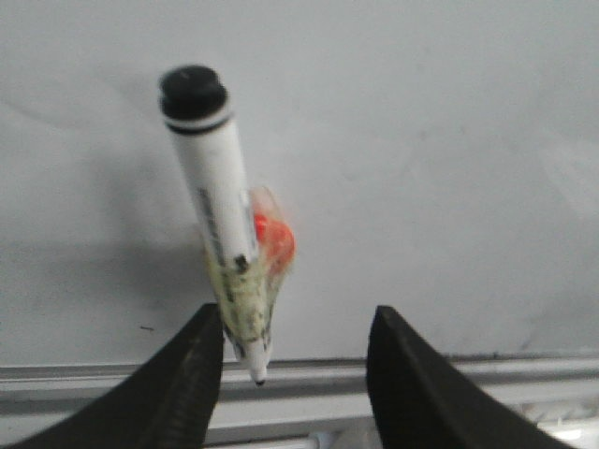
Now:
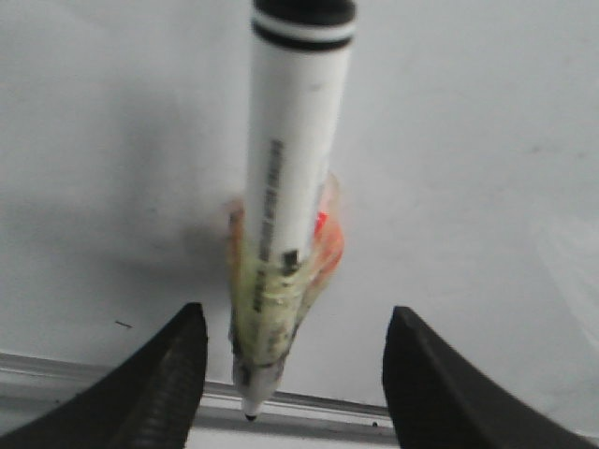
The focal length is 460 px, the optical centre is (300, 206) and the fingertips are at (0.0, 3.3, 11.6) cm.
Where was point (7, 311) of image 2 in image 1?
[56, 334]
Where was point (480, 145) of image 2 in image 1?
[376, 141]
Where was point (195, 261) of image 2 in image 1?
[185, 271]
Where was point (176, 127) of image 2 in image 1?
[144, 180]
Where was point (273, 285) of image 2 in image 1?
[234, 281]
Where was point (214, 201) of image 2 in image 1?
[187, 225]
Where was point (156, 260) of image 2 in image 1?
[157, 276]
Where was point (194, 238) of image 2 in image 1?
[180, 254]
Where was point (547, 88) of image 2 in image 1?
[412, 89]
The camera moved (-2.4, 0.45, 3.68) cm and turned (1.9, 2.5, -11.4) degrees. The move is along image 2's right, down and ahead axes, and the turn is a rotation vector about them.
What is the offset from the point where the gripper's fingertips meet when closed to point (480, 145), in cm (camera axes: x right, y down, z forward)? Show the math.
In image 1: (376, 141)
Lens distortion: small
Without the rotation = (376, 141) rotated by (-1.9, -2.5, 11.4) degrees = (365, 171)
Parallax in x = 365 − 480 = -115 px
Pixels from centre = 365 − 300 = 65 px
Depth = (focal length × move right − pixels from centre × move ahead) / parallax = (460 × (-2.4) − 65 × 3.68) / (-115) = (-1104 − 239.2) / (-115) = -1343.2 / (-115) = 11.7 cm
Right of the camera = (x − centre x) × depth / focal length = (480 − 300) × 11.7 / 460 = 4.6 cm
Down from the camera = (y − centre y) × depth / focal length = (145 − 206) × 11.7 / 460 = -1.6 cm
From the fingertips = (right, down, depth) − fingertips = (4.6, -1.6, 11.7) − (0.0, 3.3, 11.6) = (4.6, -4.9, 0.1) cm
Would closing now pinch that exact spot? no
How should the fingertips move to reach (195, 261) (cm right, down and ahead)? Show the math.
In image 1: (185, 271)
Lens distortion: small
Without the rotation = (185, 271) rotated by (-1.9, -2.5, 11.4) degrees = (151, 261)
Parallax in x = 151 − 195 = -44 px
Pixels from centre = 151 − 300 = -149 px
Depth = (focal length × move right − pixels from centre × move ahead) / parallax = (460 × (-2.4) − (-149) × 3.68) / (-44) = (-1104 − (-548.32)) / (-44) = -555.68 / (-44) = 12.6 cm
Right of the camera = (x − centre x) × depth / focal length = (195 − 300) × 12.6 / 460 = -2.9 cm
Down from the camera = (y − centre y) × depth / focal length = (261 − 206) × 12.6 / 460 = 1.5 cm
From the fingertips = (right, down, depth) − fingertips = (-2.9, 1.5, 12.6) − (0.0, 3.3, 11.6) = (-2.9, -1.8, 1.0) cm
Would closing now pinch that exact spot? maybe
